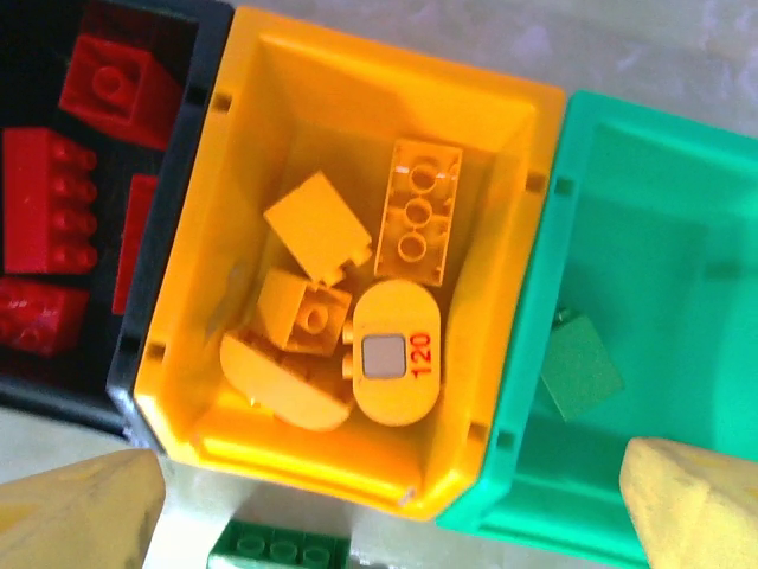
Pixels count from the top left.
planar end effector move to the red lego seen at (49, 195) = Left 15.1 cm, then up 2.3 cm
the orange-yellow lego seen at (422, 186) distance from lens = 21.5 cm
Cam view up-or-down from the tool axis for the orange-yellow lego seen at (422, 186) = Up
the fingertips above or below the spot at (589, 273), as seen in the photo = Below
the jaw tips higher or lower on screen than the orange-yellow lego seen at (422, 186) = Lower
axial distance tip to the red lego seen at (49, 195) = 13.3 cm
